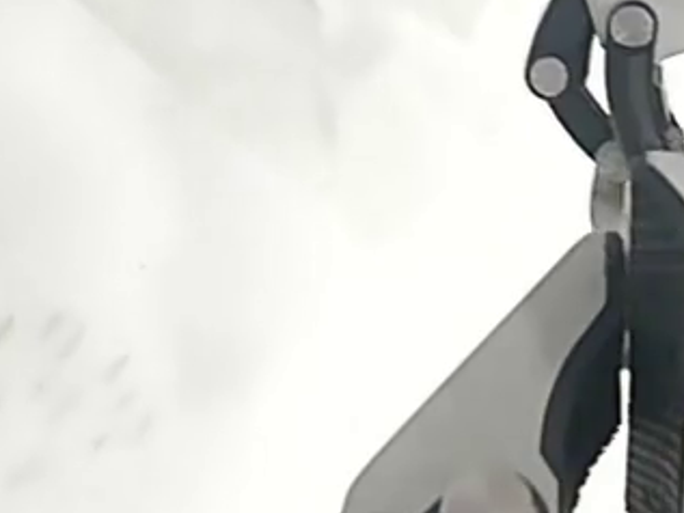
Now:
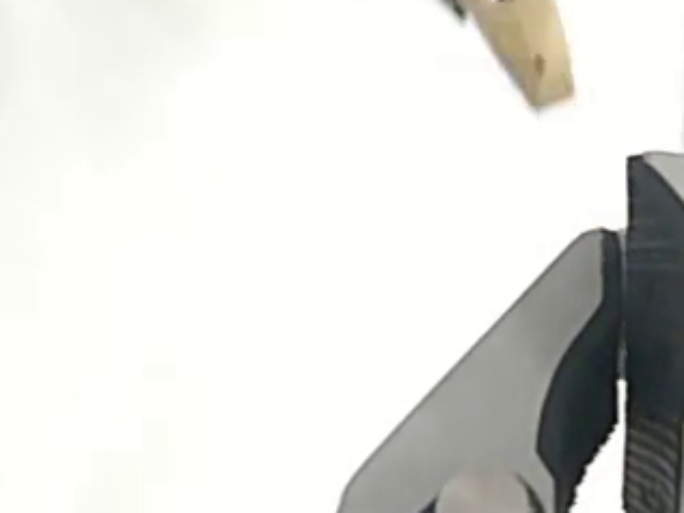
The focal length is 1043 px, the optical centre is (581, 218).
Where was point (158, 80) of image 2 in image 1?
[379, 315]
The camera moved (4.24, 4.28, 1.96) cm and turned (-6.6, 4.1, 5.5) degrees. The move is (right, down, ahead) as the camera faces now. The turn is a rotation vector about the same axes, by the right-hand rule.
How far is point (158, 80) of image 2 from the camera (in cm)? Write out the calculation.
Same point in image 1: (379, 315)
Lens distortion: too large to triangulate
Depth ≈ 31.9 cm
